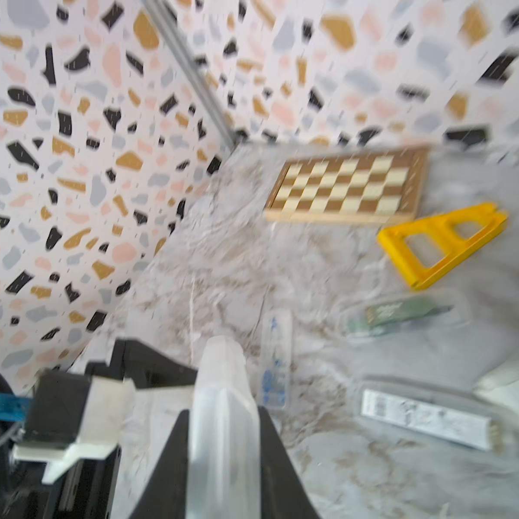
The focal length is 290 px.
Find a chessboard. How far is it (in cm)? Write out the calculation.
Position in the image: (366, 188)
Edge pixels: (272, 190), (423, 185)
Size in the image = √((423 − 272)² + (190 − 185)²) = 151 px
Physical size ≈ 23.7 cm
Depth = focal length × physical size / size in the image = 290 × 23.7 / 151 = 45.5 cm
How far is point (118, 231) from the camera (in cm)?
70.8
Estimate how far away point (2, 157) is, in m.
0.539
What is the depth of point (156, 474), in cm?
6.7
